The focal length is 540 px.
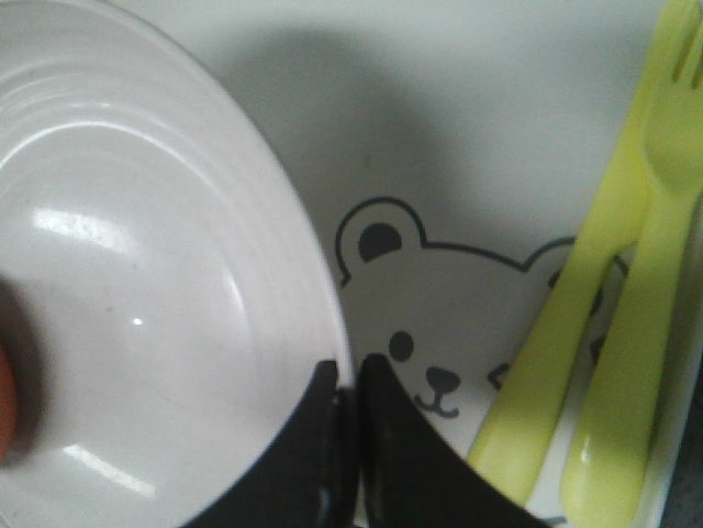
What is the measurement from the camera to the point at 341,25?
21.8 cm

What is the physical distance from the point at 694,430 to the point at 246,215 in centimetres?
15.0

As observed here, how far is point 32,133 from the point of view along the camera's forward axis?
0.162 m

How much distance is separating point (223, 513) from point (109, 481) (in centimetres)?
12.1

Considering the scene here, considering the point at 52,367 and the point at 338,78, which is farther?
the point at 338,78

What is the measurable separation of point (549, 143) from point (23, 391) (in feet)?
0.623

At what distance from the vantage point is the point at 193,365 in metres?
0.156

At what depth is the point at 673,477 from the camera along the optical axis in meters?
0.169

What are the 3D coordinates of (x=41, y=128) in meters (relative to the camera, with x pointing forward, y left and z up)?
(0.161, 0.090, 0.036)

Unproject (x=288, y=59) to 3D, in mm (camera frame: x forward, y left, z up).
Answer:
(225, 25, 79)

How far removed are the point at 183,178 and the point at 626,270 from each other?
135 mm

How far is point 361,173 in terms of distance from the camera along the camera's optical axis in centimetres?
21.0

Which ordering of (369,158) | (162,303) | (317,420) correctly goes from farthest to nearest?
(369,158)
(162,303)
(317,420)

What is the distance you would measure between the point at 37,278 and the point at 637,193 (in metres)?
0.187

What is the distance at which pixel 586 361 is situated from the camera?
17.3cm

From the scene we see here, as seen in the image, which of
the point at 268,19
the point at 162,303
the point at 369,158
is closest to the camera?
the point at 162,303

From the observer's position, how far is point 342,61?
0.217 metres

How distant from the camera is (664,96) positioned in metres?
0.167

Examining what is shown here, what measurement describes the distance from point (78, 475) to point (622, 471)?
0.164 metres

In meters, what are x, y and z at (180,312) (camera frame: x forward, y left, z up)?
(0.156, 0.048, -0.018)

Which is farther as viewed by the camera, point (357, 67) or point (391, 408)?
point (357, 67)

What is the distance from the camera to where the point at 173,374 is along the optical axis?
158 mm

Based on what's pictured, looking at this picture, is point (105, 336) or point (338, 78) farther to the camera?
point (338, 78)
